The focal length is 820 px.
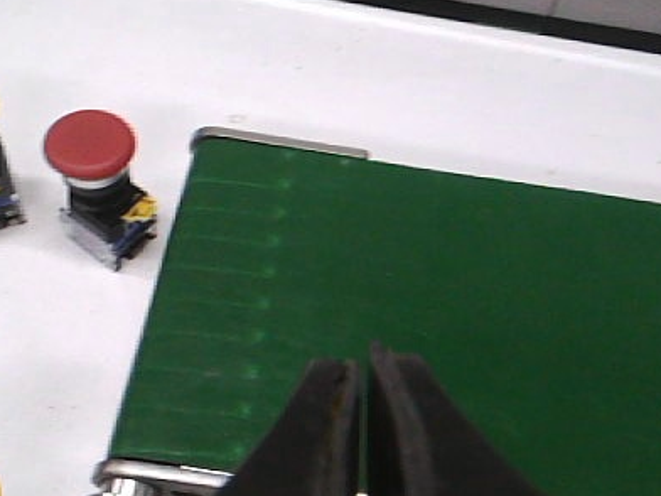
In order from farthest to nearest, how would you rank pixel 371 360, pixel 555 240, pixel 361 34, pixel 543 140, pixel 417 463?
pixel 361 34 → pixel 543 140 → pixel 555 240 → pixel 371 360 → pixel 417 463

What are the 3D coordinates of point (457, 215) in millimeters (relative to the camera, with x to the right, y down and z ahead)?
(55, -14, 358)

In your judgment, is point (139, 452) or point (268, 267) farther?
point (268, 267)

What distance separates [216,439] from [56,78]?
0.27 m

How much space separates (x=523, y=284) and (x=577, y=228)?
40mm

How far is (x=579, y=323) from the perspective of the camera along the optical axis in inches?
13.10

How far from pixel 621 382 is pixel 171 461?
17.1 cm

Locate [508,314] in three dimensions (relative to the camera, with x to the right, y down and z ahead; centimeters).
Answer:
(7.2, 2.7, 33.3)

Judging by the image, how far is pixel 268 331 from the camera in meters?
0.32

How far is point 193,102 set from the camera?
0.47 m

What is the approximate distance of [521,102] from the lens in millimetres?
491

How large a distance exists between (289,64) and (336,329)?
22.3cm

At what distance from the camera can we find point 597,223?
1.184ft

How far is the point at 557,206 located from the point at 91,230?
21.2cm

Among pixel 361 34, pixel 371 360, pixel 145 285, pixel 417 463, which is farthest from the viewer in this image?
pixel 361 34

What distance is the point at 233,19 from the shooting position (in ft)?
1.68

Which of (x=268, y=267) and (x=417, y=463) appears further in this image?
(x=268, y=267)

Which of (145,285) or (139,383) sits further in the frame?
(145,285)

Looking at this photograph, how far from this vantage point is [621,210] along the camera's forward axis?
1.200ft

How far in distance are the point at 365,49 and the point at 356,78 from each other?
2.6 centimetres

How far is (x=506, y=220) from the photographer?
1.176ft

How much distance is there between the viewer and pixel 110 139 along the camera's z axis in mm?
358

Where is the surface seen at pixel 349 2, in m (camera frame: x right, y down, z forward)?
(0.013, -0.159, 0.530)
